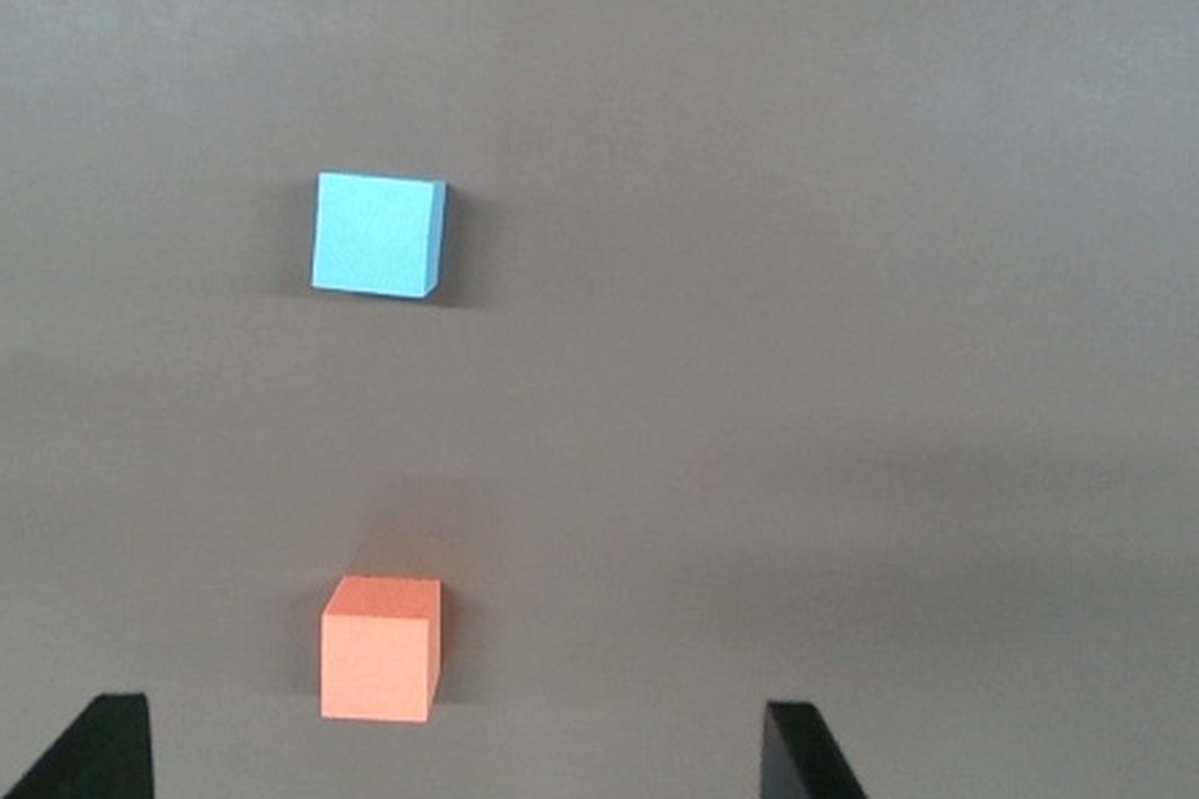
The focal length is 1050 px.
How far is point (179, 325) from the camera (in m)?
0.617
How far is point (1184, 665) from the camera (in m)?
0.642
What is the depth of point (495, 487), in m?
0.631
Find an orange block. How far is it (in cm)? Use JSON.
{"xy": [382, 622], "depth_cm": 58.6}
